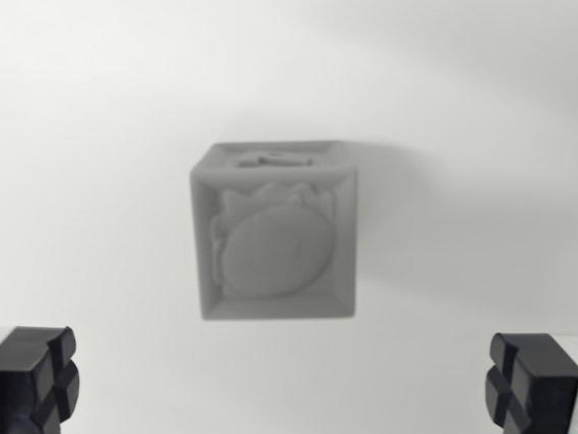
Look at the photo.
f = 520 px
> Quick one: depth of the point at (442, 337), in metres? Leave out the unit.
0.236
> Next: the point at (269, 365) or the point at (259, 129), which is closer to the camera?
point at (259, 129)
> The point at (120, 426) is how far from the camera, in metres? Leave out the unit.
0.251
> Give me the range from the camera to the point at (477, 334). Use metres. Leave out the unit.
0.236
